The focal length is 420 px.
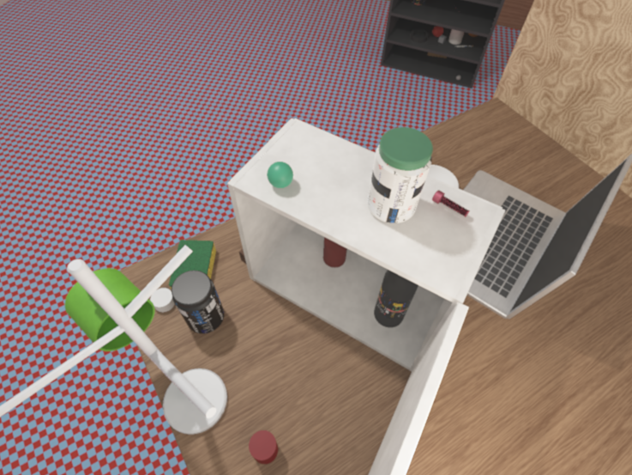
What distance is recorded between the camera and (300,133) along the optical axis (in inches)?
28.04

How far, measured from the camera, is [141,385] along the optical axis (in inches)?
58.08

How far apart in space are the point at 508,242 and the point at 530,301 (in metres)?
0.206

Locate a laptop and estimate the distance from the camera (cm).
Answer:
[536,241], 93.9 cm

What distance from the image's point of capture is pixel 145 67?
8.294ft

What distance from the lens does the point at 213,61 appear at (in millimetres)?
2573

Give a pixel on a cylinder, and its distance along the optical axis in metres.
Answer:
[334,253], 0.851 metres

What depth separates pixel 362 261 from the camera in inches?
35.66

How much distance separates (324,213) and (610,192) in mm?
541

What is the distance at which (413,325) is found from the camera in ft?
2.704

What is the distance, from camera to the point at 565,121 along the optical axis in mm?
1097

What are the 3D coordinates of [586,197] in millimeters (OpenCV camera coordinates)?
(581, -86, 901)

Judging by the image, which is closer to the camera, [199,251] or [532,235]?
[199,251]

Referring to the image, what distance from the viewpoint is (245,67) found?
2.544 m

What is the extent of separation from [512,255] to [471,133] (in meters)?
0.404

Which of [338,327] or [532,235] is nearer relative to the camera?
[338,327]

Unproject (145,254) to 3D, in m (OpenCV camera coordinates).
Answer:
(-0.722, 0.073, 1.782)

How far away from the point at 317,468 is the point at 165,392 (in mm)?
300

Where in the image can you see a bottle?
(394, 299)

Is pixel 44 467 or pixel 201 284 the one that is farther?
pixel 44 467
